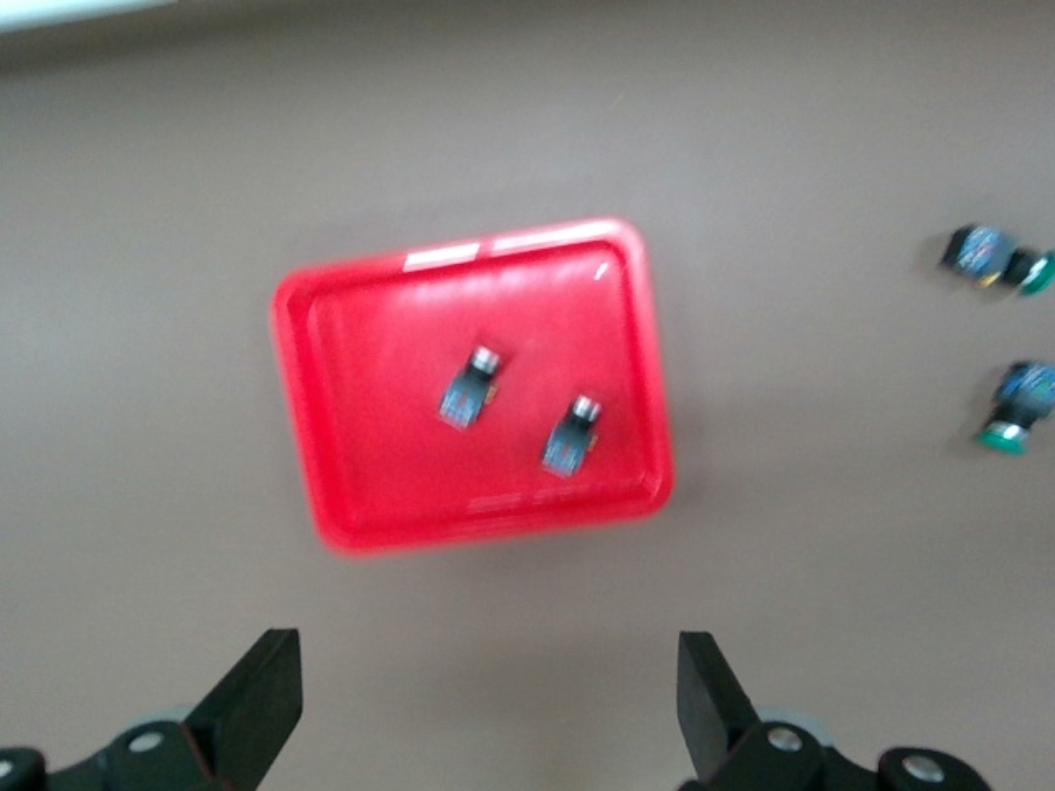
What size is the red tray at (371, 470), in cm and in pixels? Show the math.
Actual size ≈ 33.5 cm
Edge pixels: (290, 416), (660, 363)
Apparent size = √((660 − 290)² + (416 − 363)²) = 374 px
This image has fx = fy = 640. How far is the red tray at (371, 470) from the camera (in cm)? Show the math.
Distance = focal length × actual size ÷ apparent size = 640 × 33.5 ÷ 374 = 57.3 cm
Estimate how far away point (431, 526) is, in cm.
60.2
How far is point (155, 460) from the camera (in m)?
0.623
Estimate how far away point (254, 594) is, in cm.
63.7
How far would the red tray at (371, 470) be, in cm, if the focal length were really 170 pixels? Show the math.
Distance = focal length × actual size ÷ apparent size = 170 × 33.5 ÷ 374 = 15.2 cm
